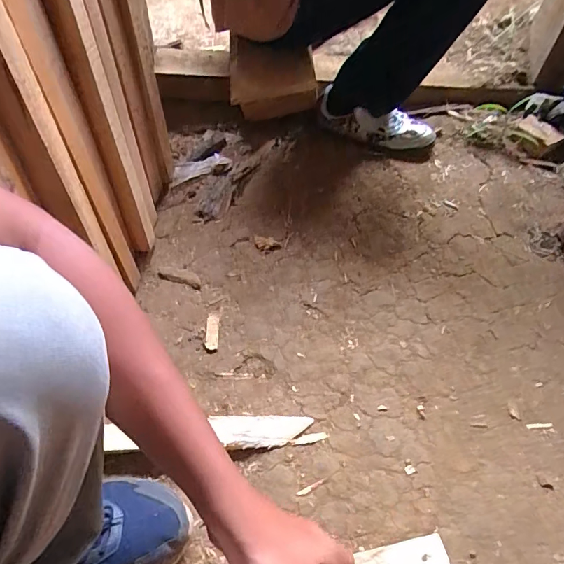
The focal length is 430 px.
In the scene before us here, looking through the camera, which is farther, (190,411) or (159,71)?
(159,71)

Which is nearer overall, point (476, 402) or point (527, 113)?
point (476, 402)

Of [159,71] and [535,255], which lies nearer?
[535,255]

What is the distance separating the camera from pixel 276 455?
22.69 inches

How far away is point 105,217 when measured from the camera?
657 mm

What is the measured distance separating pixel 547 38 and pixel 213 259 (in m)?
0.866

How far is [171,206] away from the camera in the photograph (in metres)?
0.863

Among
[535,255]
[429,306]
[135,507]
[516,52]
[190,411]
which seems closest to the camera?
[190,411]

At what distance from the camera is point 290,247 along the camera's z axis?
2.568ft

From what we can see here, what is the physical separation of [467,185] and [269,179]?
0.409 m

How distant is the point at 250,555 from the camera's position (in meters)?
0.293

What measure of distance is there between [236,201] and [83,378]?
696 millimetres

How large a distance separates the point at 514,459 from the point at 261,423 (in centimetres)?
34.8

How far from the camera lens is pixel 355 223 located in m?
0.814

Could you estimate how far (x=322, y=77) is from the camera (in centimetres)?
92.1

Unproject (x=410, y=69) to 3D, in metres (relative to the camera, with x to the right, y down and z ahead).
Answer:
(0.247, -0.408, 0.824)

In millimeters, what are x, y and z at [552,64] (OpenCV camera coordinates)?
(604, -487, 958)

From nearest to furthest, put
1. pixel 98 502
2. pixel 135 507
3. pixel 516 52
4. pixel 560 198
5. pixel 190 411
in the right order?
pixel 190 411 < pixel 98 502 < pixel 135 507 < pixel 560 198 < pixel 516 52

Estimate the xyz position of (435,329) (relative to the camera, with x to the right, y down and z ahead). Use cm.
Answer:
(24.8, 7.6, 69.2)

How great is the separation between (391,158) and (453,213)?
17.9cm

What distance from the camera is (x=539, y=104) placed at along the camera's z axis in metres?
0.942

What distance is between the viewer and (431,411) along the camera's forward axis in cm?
61.6

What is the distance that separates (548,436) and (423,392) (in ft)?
0.580
